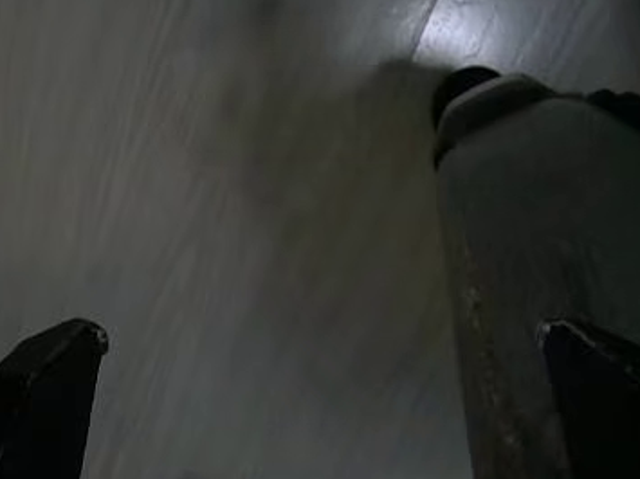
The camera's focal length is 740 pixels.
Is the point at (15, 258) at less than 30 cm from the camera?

no

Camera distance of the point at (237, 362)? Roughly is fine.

66 cm

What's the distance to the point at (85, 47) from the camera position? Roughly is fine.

58 cm

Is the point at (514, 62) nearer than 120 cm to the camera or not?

yes

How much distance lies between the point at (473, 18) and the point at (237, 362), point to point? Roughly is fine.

35 cm

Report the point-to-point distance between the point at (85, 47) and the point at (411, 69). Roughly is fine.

26 cm

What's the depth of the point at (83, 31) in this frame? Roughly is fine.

58 cm

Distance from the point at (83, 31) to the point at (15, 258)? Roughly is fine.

21 cm

